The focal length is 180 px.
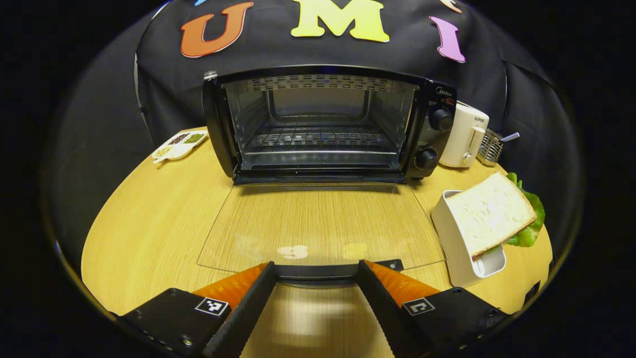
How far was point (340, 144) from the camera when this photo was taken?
0.29 meters

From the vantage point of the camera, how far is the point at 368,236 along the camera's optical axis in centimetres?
19.1

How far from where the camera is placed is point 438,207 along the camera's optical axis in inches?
7.35

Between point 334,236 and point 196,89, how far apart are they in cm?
64.6

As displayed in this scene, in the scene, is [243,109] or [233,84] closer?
[233,84]

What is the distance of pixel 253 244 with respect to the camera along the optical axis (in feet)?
0.61

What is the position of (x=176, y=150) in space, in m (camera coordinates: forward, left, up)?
(0.344, 0.354, 0.086)

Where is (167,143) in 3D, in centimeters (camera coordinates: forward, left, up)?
(37.5, 43.1, 12.4)

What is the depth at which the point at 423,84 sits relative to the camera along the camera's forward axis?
16.1cm

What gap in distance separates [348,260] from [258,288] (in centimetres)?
10.3

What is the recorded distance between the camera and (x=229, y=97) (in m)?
0.19

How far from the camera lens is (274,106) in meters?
0.37

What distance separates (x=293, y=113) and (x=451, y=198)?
363 mm

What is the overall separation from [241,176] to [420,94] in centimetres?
27.4

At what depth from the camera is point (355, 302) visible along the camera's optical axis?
0.13m

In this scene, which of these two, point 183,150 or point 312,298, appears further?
point 183,150

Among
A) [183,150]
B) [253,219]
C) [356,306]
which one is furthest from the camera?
[183,150]

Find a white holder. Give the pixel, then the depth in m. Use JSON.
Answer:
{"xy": [460, 246], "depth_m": 0.129}

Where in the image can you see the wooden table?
(145, 218)

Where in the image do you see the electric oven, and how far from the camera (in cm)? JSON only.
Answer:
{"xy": [327, 124], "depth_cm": 36.5}
